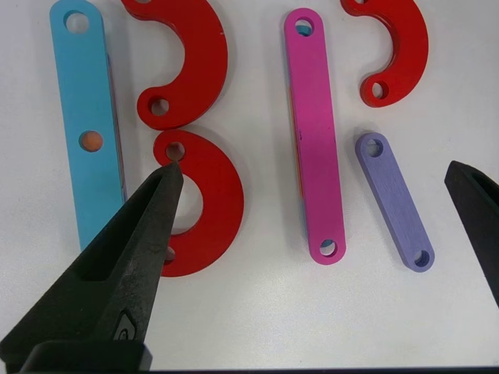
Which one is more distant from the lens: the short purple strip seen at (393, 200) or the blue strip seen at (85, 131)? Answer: The short purple strip.
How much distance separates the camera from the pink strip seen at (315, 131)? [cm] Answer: Approximately 17.7 cm.
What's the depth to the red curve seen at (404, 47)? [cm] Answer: Approximately 18.6 cm.
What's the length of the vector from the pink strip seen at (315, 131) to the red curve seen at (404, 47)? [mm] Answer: Approximately 69 mm.
